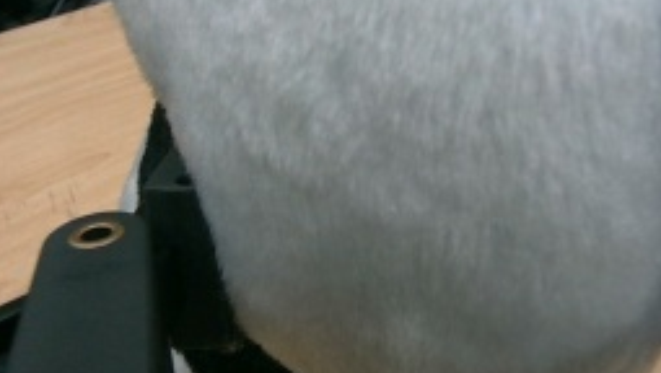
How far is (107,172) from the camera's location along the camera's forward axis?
0.961ft

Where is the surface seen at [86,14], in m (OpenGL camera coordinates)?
(-0.180, 0.129, -0.427)

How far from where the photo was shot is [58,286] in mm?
68

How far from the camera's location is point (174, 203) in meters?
0.08

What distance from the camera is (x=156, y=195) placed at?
0.08 m

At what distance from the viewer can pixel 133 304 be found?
65mm

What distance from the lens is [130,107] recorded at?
33.3cm

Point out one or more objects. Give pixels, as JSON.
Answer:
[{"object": "white fur", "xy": [418, 133]}]

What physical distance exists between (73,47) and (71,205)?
0.531 feet

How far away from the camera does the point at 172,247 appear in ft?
0.27

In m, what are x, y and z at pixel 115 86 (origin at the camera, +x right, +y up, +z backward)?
(-0.130, 0.061, -0.351)

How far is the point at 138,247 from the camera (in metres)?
0.07

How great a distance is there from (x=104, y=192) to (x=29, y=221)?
34 mm

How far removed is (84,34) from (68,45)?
0.047 ft
